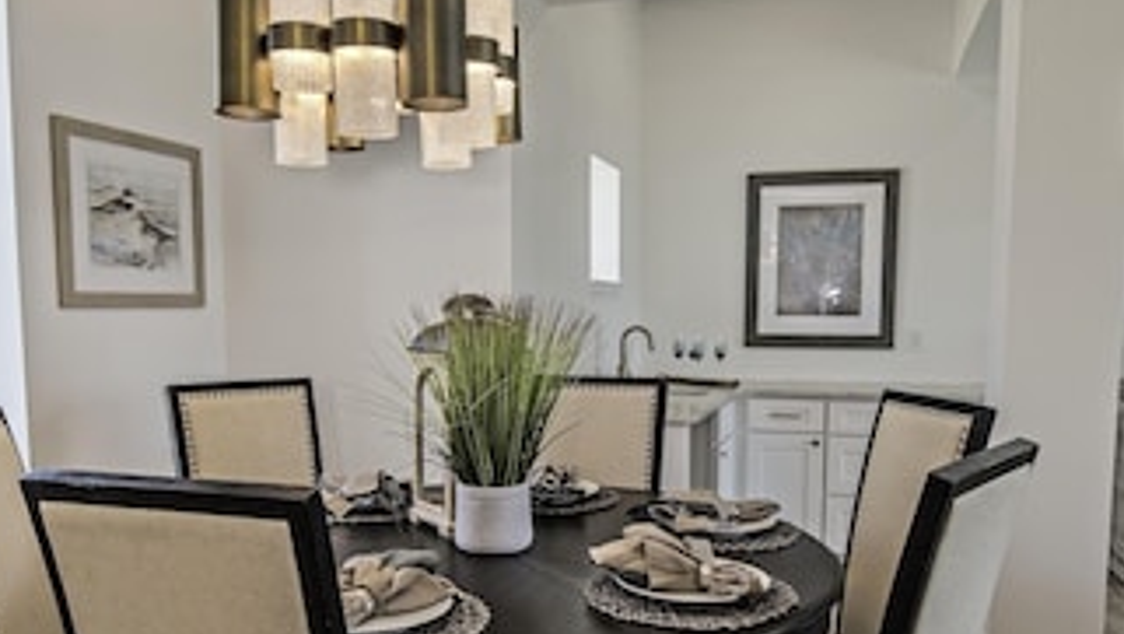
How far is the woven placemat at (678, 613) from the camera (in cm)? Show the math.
Edge pixels: (583, 599), (798, 605)
True span ~ 34.0 cm
Span in the image = sqrt((798 - 583)**2 + (605 - 599)**2) = 215 px
Focal length ~ 980 px
Distance from the camera = focal length * true span / span in the image = 980 * 34.0 / 215 = 155.0 cm
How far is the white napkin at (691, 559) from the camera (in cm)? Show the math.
Edge pixels: (602, 543), (764, 595)
True span ~ 28.5 cm
Span in the image = sqrt((764 - 602)**2 + (595 - 543)**2) = 170 px
Distance from the camera = focal length * true span / span in the image = 980 * 28.5 / 170 = 164.3 cm
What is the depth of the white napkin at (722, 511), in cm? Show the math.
Edge pixels: (647, 509), (780, 519)
True span ~ 29.5 cm
Span in the image = sqrt((780 - 647)**2 + (519 - 509)**2) = 133 px
Distance from the camera = focal length * true span / span in the image = 980 * 29.5 / 133 = 217.4 cm
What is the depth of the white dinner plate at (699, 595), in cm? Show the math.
Edge pixels: (610, 582), (774, 588)
True span ~ 26.0 cm
Span in the image = sqrt((774 - 610)**2 + (588 - 582)**2) = 164 px
Distance from the camera = focal length * true span / span in the image = 980 * 26.0 / 164 = 155.4 cm
